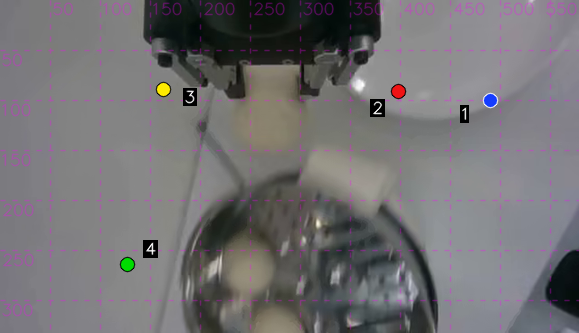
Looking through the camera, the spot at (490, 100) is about 39.0 centimetres away.
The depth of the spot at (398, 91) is 43.9 centimetres.
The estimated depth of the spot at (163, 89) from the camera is 64.2 centimetres.
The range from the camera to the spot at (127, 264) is 75.0 centimetres.
